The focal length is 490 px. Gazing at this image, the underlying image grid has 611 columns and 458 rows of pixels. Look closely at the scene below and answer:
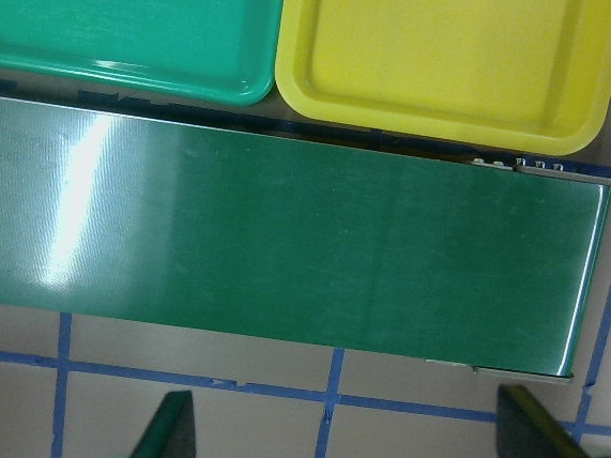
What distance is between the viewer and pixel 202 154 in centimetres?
35.4

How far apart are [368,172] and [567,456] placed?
0.263 m

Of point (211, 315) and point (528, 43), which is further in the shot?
point (528, 43)

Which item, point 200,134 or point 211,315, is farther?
point 211,315

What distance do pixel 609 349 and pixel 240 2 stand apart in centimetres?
44.8

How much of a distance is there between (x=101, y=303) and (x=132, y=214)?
2.88 inches

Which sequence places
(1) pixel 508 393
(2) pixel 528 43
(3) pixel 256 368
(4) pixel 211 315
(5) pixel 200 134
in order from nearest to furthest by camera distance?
(1) pixel 508 393
(5) pixel 200 134
(4) pixel 211 315
(2) pixel 528 43
(3) pixel 256 368

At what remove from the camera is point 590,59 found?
0.387m

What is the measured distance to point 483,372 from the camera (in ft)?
1.283

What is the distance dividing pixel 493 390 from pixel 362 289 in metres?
0.190

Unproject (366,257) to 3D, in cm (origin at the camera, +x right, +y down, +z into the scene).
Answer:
(4.6, 2.1, 37.0)

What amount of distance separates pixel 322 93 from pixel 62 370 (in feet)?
1.114

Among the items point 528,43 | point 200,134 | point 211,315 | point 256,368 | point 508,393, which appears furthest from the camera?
point 256,368

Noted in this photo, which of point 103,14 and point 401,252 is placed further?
point 103,14

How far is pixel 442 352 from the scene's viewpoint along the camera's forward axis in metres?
0.384

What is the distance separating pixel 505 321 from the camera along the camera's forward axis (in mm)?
380

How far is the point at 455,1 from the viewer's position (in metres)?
0.395

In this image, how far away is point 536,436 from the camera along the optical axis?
12.1 centimetres

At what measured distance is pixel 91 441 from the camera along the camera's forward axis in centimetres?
46.8

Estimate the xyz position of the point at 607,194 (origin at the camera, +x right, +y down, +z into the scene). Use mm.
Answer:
(223, -26, 362)

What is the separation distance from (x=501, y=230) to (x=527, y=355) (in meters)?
0.102

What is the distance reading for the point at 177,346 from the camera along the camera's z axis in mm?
450

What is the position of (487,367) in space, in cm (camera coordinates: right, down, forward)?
(14.2, 10.8, 38.9)
